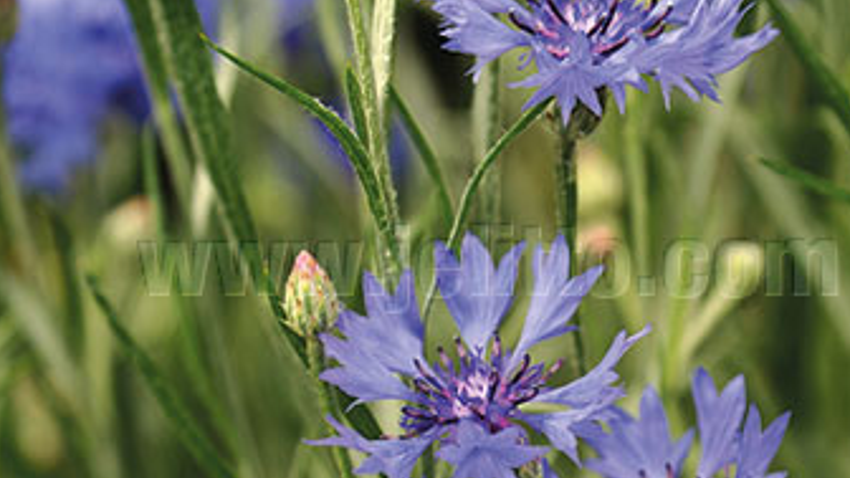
sensor-to-narrow green leaf @ (x=201, y=99) distance: 0.320 metres.
the point at (x=390, y=307) to the flower center @ (x=588, y=13) straight line: 0.042 metres.
the point at (x=610, y=203) or the slender stem @ (x=567, y=208) in front: The slender stem @ (x=567, y=208).
